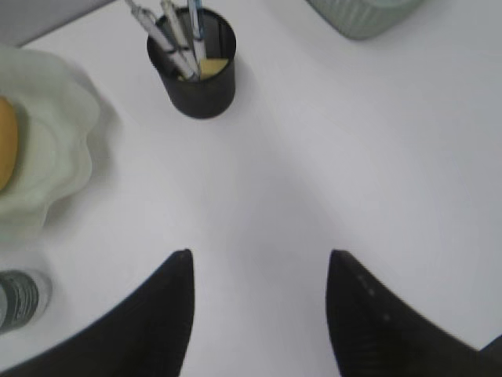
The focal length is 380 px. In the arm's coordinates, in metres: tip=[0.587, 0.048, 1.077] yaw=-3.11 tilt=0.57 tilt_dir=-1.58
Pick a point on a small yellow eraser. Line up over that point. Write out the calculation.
Small yellow eraser: pixel (212, 67)
Spot straight below the gripper: (247, 263)
Offset right in the picture: about -0.038 m
Offset up in the picture: about 0.196 m
Picture right, in the arm's axes = (cos(yaw), sin(yaw)) = (cos(-3.11), sin(-3.11)) = (-1.000, -0.032)
Picture up, in the arm's axes = (-sin(yaw), cos(yaw)) = (0.032, -1.000)
Move = offset right * picture right + offset up * picture up = -0.038 * (-1.000, -0.032) + 0.196 * (0.032, -1.000) = (0.044, -0.195) m
Goal = tip + move = (0.587, 0.048) + (0.044, -0.195) = (0.631, -0.147) m
Distance to move = sqrt(0.044^2 + (-0.195)^2) = 0.200 m
Lined up before moving (within 0.02 m)? 0.200 >= 0.02, so no
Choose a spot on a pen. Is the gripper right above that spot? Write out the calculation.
Pen: pixel (145, 17)
Spot straight below the gripper: (247, 263)
Offset right in the picture: about -0.092 m
Offset up in the picture: about 0.212 m
Picture right, in the arm's axes = (cos(yaw), sin(yaw)) = (cos(-3.11), sin(-3.11)) = (-1.000, -0.032)
Picture up, in the arm's axes = (-sin(yaw), cos(yaw)) = (0.032, -1.000)
Move = offset right * picture right + offset up * picture up = -0.092 * (-1.000, -0.032) + 0.212 * (0.032, -1.000) = (0.099, -0.209) m
Goal = tip + move = (0.587, 0.048) + (0.099, -0.209) = (0.686, -0.161) m
Distance to move = sqrt(0.099^2 + (-0.209)^2) = 0.231 m
Lined up (within 0.02 m)? 0.231 >= 0.02, so no
